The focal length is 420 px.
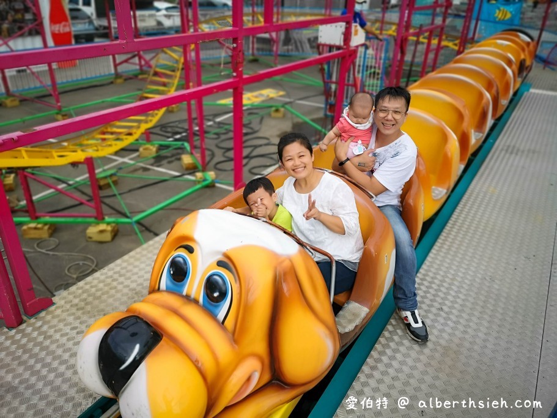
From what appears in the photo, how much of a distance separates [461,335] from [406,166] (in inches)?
34.1

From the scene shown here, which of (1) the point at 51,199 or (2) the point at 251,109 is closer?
(1) the point at 51,199

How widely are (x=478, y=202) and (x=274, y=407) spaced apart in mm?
2620

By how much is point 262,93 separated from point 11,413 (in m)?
8.54

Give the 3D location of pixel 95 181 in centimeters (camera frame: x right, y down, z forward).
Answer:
(-175, -26, 402)

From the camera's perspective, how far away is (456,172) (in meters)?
2.95

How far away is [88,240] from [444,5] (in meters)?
6.24

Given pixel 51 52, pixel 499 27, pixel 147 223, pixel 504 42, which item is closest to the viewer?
pixel 51 52

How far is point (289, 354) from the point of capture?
4.23 feet

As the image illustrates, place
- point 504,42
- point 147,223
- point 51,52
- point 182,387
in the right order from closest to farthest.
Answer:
point 182,387, point 51,52, point 147,223, point 504,42

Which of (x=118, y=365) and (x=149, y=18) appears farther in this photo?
(x=149, y=18)

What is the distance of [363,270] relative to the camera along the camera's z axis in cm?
174

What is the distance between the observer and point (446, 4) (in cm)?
684

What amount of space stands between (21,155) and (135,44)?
2707mm

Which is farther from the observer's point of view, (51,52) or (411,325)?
(411,325)

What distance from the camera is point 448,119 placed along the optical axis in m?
3.30

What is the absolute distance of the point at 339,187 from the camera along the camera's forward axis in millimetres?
1702

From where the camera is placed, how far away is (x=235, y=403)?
1268mm

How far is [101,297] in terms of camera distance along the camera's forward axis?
221 centimetres

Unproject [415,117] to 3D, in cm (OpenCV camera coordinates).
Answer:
(96, -65, 296)

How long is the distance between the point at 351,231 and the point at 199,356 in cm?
76

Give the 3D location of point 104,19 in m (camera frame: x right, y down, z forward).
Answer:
(-5.95, -6.47, 14.42)

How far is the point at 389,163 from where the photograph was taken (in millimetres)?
1999
